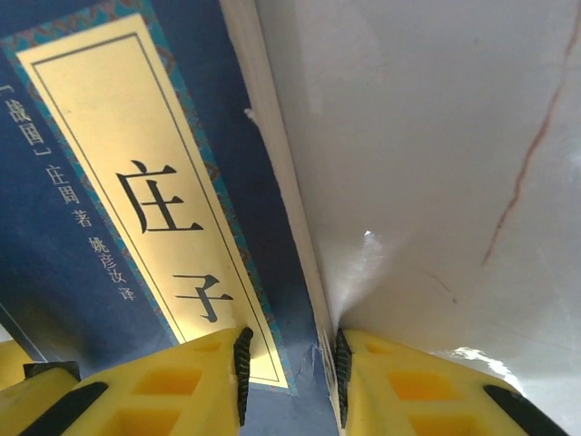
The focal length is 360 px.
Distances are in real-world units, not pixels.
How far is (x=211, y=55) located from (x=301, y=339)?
7.1 centimetres

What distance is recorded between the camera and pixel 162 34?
0.205 feet

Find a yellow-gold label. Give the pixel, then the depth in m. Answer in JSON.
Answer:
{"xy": [154, 200], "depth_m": 0.084}

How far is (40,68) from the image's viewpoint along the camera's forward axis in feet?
0.239

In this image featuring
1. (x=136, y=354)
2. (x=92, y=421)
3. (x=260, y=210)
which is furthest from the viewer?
(x=136, y=354)

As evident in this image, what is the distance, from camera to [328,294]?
86 millimetres

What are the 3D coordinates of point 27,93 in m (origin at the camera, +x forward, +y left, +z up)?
(0.077, 0.057, 0.027)

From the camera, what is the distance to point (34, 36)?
2.71 inches

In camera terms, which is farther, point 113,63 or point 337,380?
point 337,380

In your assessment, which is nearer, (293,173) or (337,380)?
(293,173)

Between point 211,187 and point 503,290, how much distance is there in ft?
0.208

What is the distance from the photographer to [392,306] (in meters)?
0.080

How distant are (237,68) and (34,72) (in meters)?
0.046

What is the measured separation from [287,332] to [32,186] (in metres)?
0.077

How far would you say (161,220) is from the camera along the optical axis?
8.7cm

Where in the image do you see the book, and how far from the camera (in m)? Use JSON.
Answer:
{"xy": [54, 272], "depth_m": 0.109}

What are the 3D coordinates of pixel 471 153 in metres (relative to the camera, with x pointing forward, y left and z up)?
(0.058, -0.030, 0.010)

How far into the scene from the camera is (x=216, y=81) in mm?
65

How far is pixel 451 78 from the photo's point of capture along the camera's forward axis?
5.3 centimetres
